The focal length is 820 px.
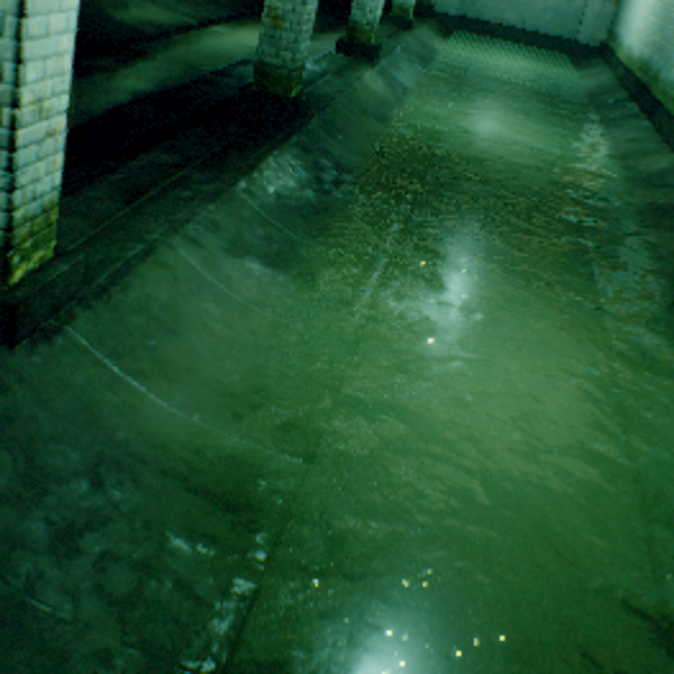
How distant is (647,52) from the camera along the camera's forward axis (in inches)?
581

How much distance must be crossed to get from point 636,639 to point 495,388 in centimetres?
186

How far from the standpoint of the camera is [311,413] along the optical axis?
4.32 m

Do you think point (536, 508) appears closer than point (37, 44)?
No

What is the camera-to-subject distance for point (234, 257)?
17.7 feet

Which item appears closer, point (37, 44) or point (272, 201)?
point (37, 44)

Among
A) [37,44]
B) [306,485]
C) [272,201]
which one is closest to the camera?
[37,44]

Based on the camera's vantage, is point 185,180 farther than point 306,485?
Yes

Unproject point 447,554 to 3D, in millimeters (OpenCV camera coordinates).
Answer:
(484, 943, 3818)

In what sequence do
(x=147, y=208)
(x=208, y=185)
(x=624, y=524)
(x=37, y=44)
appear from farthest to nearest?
(x=208, y=185) → (x=147, y=208) → (x=624, y=524) → (x=37, y=44)

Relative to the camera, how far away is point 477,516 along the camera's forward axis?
410 cm

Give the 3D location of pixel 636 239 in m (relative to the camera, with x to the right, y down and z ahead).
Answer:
(2.89, -0.98, 7.96)

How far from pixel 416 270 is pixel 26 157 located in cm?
377

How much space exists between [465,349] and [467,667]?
259 centimetres

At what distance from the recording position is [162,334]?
4358 mm

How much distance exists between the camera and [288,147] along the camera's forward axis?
739 centimetres

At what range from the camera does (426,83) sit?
43.9 feet

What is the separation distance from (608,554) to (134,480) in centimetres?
223

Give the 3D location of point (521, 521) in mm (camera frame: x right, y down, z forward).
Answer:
(884, 862, 4134)

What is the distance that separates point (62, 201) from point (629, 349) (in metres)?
3.96

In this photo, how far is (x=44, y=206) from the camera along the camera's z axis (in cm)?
372

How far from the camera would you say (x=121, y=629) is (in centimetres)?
293

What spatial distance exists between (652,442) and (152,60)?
9.47 metres
